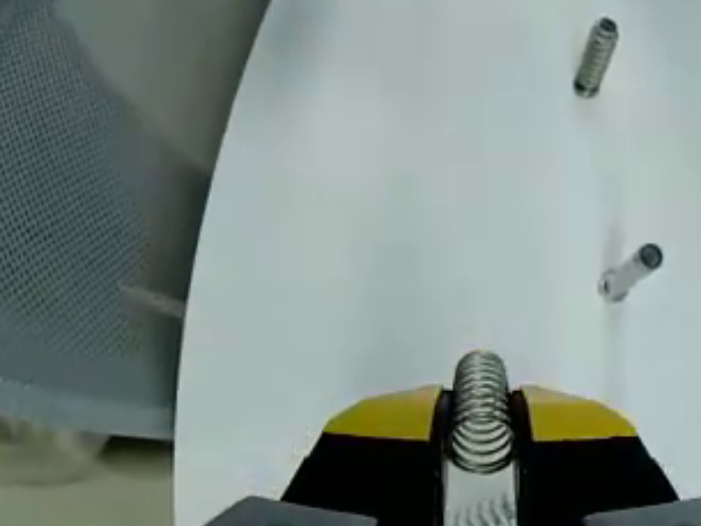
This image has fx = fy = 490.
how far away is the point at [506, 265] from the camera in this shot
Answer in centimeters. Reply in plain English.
The distance from the camera to the point at [506, 265] is 23.8 cm.
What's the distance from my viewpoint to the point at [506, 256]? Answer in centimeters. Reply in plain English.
Relative to the camera, the point at [506, 256] sits at a depth of 23.9 cm.
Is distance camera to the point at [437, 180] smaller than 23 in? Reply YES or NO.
YES
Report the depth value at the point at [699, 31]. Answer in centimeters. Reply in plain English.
The point at [699, 31] has a depth from the camera of 24.2 cm.
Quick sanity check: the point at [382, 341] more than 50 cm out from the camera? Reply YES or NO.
NO
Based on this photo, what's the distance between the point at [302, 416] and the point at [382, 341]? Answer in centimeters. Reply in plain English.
The Euclidean distance from the point at [302, 416] to the point at [382, 341] measures 5.8 cm.
